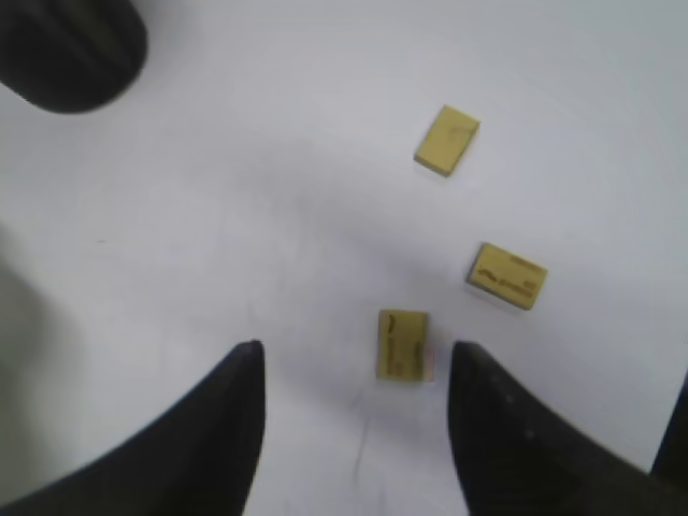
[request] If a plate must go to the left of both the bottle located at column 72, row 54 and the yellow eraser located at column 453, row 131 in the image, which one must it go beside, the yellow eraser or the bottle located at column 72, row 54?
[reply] the bottle
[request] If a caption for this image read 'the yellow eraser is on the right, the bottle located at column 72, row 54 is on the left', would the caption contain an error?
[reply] no
